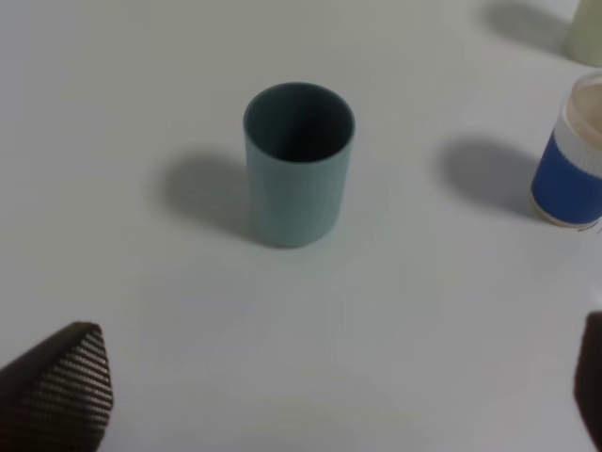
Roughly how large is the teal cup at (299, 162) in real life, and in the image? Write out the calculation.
Physical size ≈ 10.8 cm
Edge pixels: (299, 83), (299, 246)
Size in the image = 246 − 83 = 163 px
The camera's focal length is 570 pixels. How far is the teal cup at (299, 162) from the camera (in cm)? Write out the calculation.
Distance from the camera = focal length × physical size ÷ size in the image = 570 × 10.8 ÷ 163 = 37.8 cm
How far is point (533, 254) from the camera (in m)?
0.397
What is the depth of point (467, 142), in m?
0.465
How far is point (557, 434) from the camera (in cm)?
31.8
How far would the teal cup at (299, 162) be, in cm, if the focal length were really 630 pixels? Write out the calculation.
Distance from the camera = focal length × physical size ÷ size in the image = 630 × 10.8 ÷ 163 = 41.7 cm
